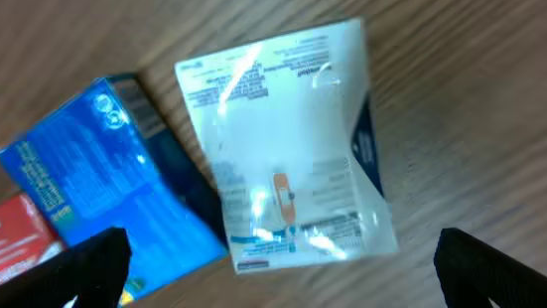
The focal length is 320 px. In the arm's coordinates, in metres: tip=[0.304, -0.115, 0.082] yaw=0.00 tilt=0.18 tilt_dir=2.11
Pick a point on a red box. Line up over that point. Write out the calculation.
Red box: pixel (3, 239)
Spot straight below the gripper: (288, 174)
Gap right in the image: about -0.169 m
Gap up in the image: about -0.057 m
Image right, in the arm's axes = (cos(yaw), sin(yaw)) = (cos(0.00), sin(0.00)) = (1.000, 0.000)
Image up, in the arm's axes = (-sin(yaw), cos(yaw)) = (0.000, 1.000)
Move = gap right * image right + gap up * image up = -0.169 * (1.000, 0.000) + (-0.057) * (0.000, 1.000) = (-0.169, -0.057) m
Target = tip + move = (0.304, -0.115) + (-0.169, -0.057) = (0.135, -0.172) m
Length of the move = sqrt((-0.169)^2 + (-0.057)^2) = 0.178 m
Lined up before moving (within 0.02 m)? 0.178 >= 0.02, so no
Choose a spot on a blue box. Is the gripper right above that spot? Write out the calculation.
Blue box: pixel (103, 179)
Spot straight below the gripper: (288, 174)
Gap right in the image: about -0.097 m
Gap up in the image: about -0.013 m
Image right, in the arm's axes = (cos(yaw), sin(yaw)) = (cos(0.00), sin(0.00)) = (1.000, 0.000)
Image up, in the arm's axes = (-sin(yaw), cos(yaw)) = (0.000, 1.000)
Move = gap right * image right + gap up * image up = -0.097 * (1.000, 0.000) + (-0.013) * (0.000, 1.000) = (-0.097, -0.013) m
Target = tip + move = (0.304, -0.115) + (-0.097, -0.013) = (0.207, -0.128) m
Length of the move = sqrt((-0.097)^2 + (-0.013)^2) = 0.098 m
Lined up (within 0.02 m)? 0.098 >= 0.02, so no
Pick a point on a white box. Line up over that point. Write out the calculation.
White box: pixel (291, 139)
Spot straight below the gripper: (288, 174)
Gap right in the image: about 0.001 m
Gap up in the image: about 0.016 m
Image right, in the arm's axes = (cos(yaw), sin(yaw)) = (cos(0.00), sin(0.00)) = (1.000, 0.000)
Image up, in the arm's axes = (-sin(yaw), cos(yaw)) = (0.000, 1.000)
Move = gap right * image right + gap up * image up = 0.001 * (1.000, 0.000) + 0.016 * (0.000, 1.000) = (0.001, 0.016) m
Target = tip + move = (0.304, -0.115) + (0.001, 0.016) = (0.305, -0.099) m
Length of the move = sqrt(0.001^2 + 0.016^2) = 0.016 m
Lined up before moving (within 0.02 m)? 0.016 < 0.02, so yes
